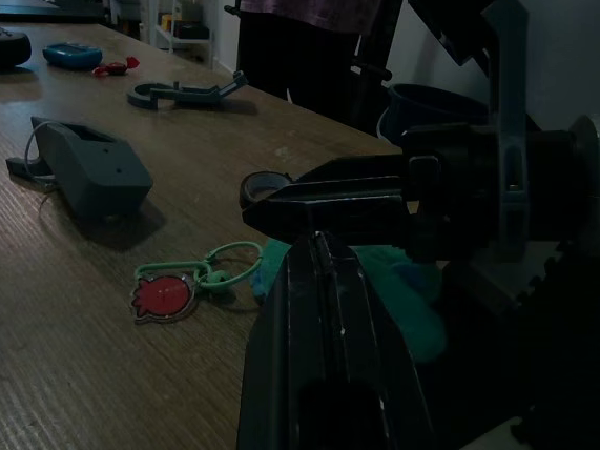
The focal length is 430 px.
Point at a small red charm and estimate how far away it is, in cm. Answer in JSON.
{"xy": [162, 298], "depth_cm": 24.4}
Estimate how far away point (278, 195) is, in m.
0.210
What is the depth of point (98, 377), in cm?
19.6
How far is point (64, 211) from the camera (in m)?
0.304
